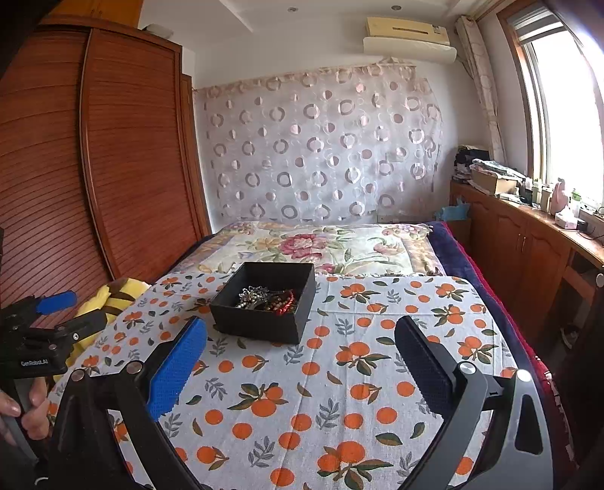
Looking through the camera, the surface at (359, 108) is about 1.73 m away.
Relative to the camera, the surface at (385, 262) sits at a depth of 1.00 m.
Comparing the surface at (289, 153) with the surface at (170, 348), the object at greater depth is the surface at (289, 153).
